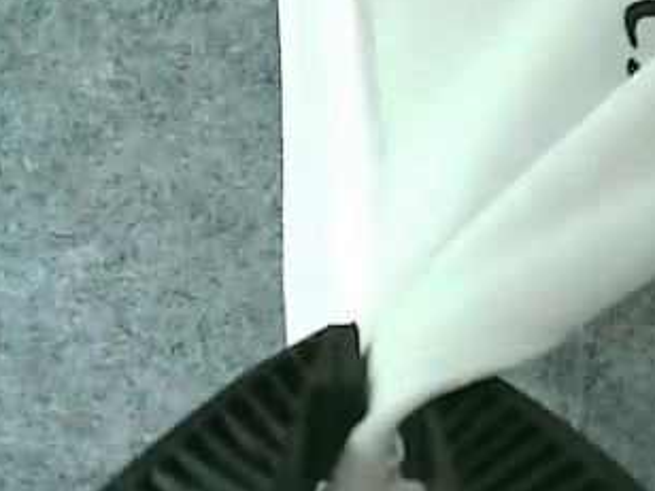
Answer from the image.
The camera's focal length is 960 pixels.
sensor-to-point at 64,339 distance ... 9.8 inches.
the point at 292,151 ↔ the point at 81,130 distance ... 2.2 inches.
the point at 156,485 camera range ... 4.0 inches.
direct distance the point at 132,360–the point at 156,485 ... 5.7 inches.
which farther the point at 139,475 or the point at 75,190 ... The point at 75,190.
